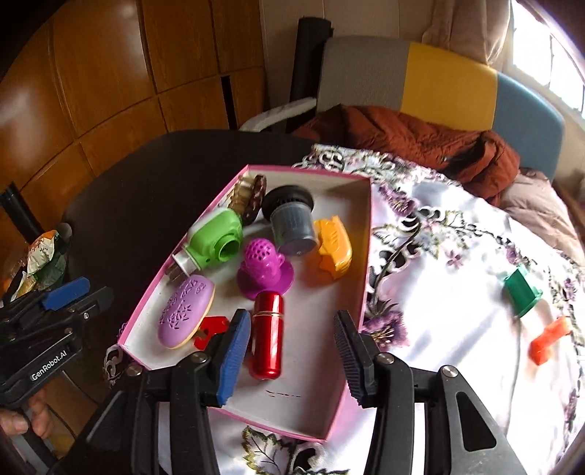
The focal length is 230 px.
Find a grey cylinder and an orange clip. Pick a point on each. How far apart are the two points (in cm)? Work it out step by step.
Grey cylinder: pixel (293, 223), depth ≈ 21.1 cm
Orange clip: pixel (335, 249), depth ≈ 20.4 cm
Offset across the image ≈ 4.6 cm
Depth offset = 21.1 − 20.4 = 0.7 cm
Straight-line distance = √(offset across the image² + depth offset²) = √(4.6² + 0.7²) = 4.7 cm
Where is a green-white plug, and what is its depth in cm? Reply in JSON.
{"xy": [216, 241], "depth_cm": 20.3}
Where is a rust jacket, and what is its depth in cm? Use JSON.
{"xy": [421, 146], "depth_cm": 50.7}
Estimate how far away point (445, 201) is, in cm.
29.4
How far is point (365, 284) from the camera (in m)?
0.174
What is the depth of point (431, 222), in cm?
26.3
